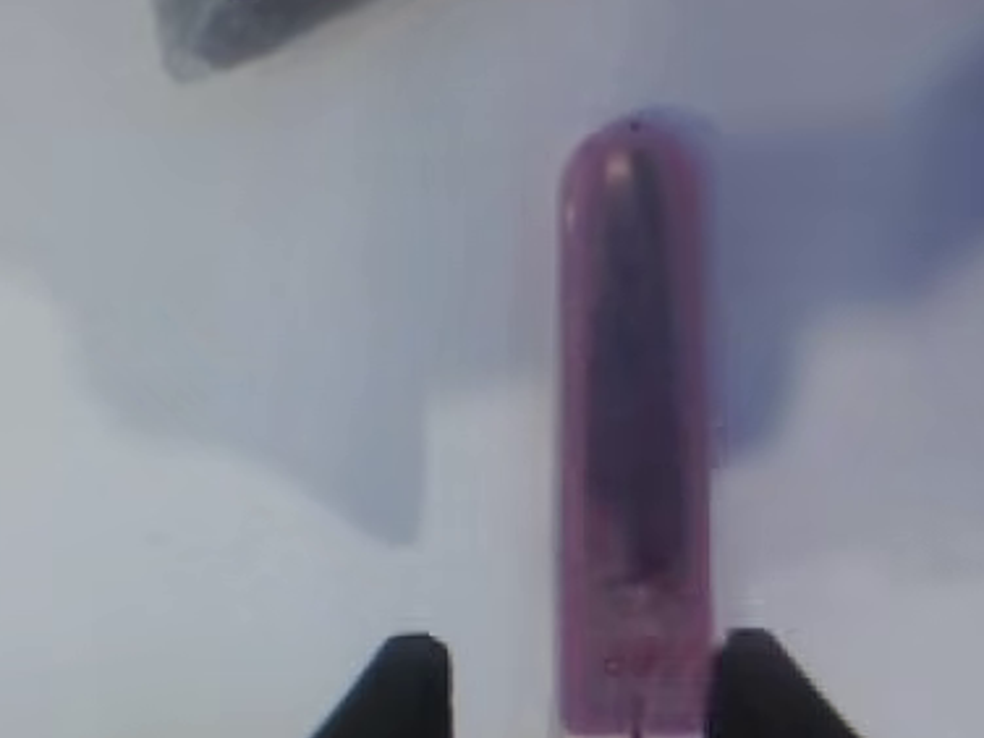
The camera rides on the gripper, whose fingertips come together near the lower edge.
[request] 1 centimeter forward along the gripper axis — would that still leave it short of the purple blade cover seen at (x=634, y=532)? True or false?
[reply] true
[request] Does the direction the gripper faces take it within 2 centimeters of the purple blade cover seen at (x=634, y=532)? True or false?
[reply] true
